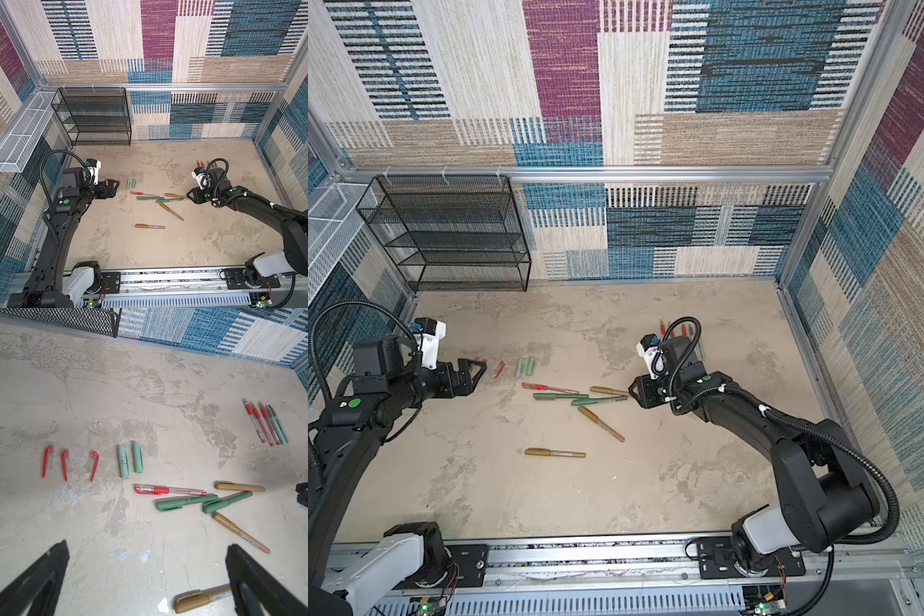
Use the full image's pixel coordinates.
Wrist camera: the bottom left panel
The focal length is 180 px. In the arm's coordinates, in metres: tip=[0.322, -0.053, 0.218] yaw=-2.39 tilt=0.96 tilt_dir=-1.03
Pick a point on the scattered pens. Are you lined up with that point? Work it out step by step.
Scattered pens: pixel (186, 501)
Where the gripper would land, going straight down: (105, 551)
Offset right in the picture: about 0.142 m
Offset up in the picture: about 0.076 m
Picture right, in the arm's axes = (cos(yaw), sin(yaw)) = (cos(-2.39), sin(-2.39)) = (-0.731, -0.683)
Picture up, in the arm's axes = (-sin(yaw), cos(yaw)) = (0.683, -0.731)
Move = offset right * picture right + offset up * picture up = 0.142 * (-0.731, -0.683) + 0.076 * (0.683, -0.731) = (-0.052, -0.153) m
Goal = tip + move = (0.322, -0.053) + (-0.052, -0.153) = (0.270, -0.206) m
Distance to move = sqrt((-0.052)^2 + (-0.153)^2) = 0.162 m
Lined up (within 0.02 m)? 0.162 >= 0.02, so no
